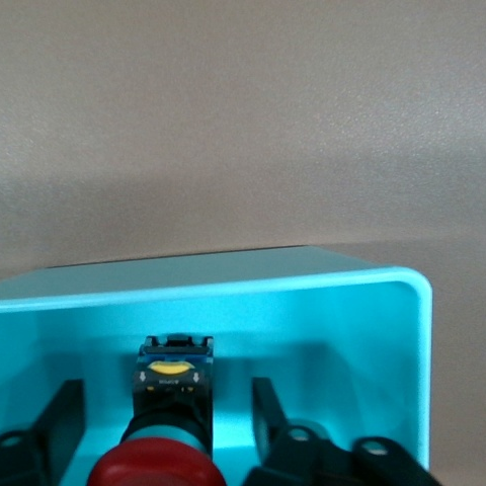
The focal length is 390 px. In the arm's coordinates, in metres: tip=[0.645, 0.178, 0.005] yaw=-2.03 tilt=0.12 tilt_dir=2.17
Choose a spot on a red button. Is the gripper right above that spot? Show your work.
Red button: at (162, 468)
Going straight down, the gripper lands at: (171, 382)
Offset right in the picture ~ 0.008 m (measured in the arm's xy plane; from this camera angle, the point appears left of the landing spot)
Offset up in the picture ~ 0.024 m (measured in the arm's xy plane; from this camera angle, the point appears below the landing spot)
Picture right, in the arm's axes = (cos(yaw), sin(yaw)) = (cos(-2.03), sin(-2.03)) = (-0.443, -0.896)
Picture up, in the arm's axes = (-sin(yaw), cos(yaw)) = (0.896, -0.443)
Move = offset right * picture right + offset up * picture up = 0.008 * (-0.443, -0.896) + 0.024 * (0.896, -0.443) = (0.018, -0.018) m
Goal = tip + move = (0.645, 0.178) + (0.018, -0.018) = (0.663, 0.160) m
Distance to move = sqrt(0.018**2 + (-0.018)**2) = 0.025 m
Lined up (within 0.02 m)? 0.025 >= 0.02, so no
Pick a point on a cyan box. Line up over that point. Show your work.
Cyan box: at (322, 324)
Going straight down, the gripper lands at: (171, 382)
Offset right in the picture ~ 0.065 m
Offset up in the picture ~ 0.029 m
Picture right, in the arm's axes = (cos(yaw), sin(yaw)) = (cos(-2.03), sin(-2.03)) = (-0.443, -0.896)
Picture up, in the arm's axes = (-sin(yaw), cos(yaw)) = (0.896, -0.443)
Move = offset right * picture right + offset up * picture up = 0.065 * (-0.443, -0.896) + 0.029 * (0.896, -0.443) = (-0.003, -0.071) m
Goal = tip + move = (0.645, 0.178) + (-0.003, -0.071) = (0.642, 0.107) m
Distance to move = sqrt((-0.003)**2 + (-0.071)**2) = 0.071 m
Lined up before the move (within 0.02 m)? 0.071 >= 0.02, so no
